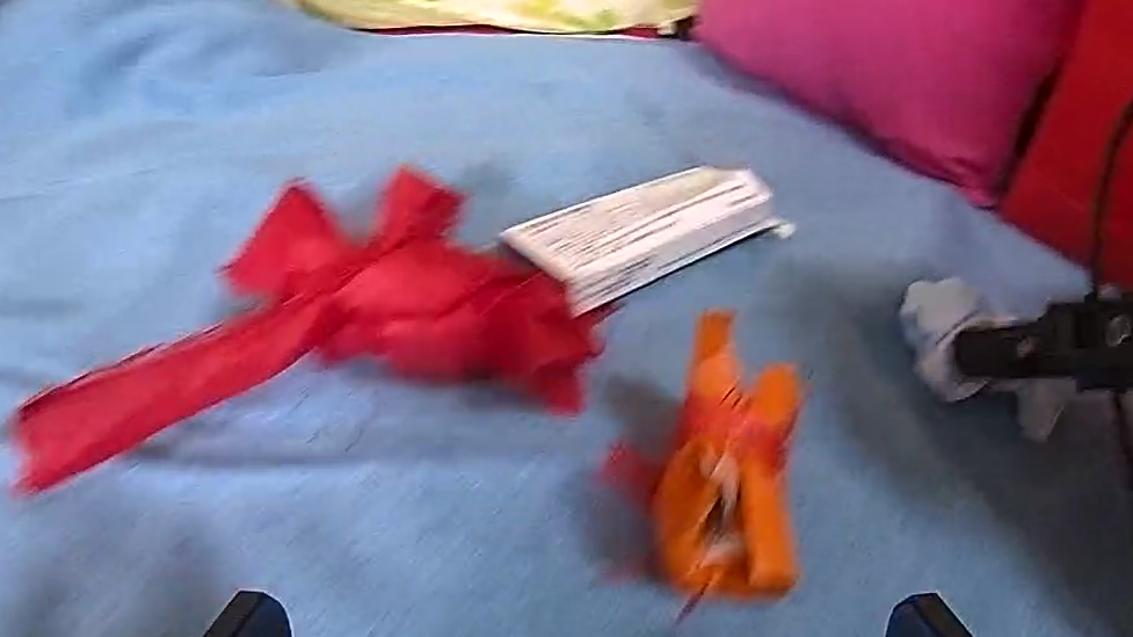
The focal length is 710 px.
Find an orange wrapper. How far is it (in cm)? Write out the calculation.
Location: (727, 471)
Opposite edges: (665, 458), (786, 461)
Apparent span = √((786 − 665)² + (461 − 458)²) = 121 px
Physical span ≈ 3.0 cm
Depth = focal length × physical span ÷ apparent span = 710 × 3.0 ÷ 121 = 17.6 cm
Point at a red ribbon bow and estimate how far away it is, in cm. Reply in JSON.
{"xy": [375, 309], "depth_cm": 18.6}
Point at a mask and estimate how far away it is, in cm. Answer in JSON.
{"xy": [930, 309], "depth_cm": 23.9}
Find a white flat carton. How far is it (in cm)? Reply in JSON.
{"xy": [640, 233], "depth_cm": 25.2}
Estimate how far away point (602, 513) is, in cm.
18.3
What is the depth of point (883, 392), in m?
0.230
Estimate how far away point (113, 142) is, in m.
0.330
